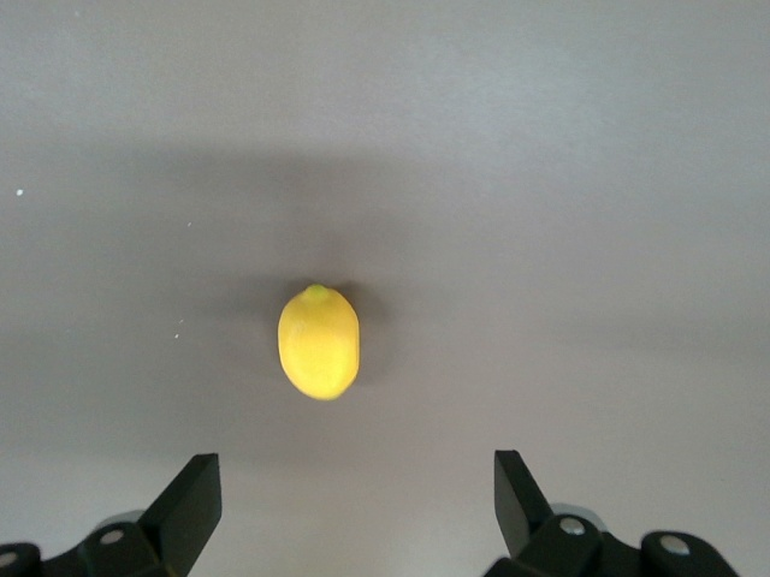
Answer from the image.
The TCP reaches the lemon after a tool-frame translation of 0.036 meters to the left, 0.019 meters up and 0.168 meters forward.
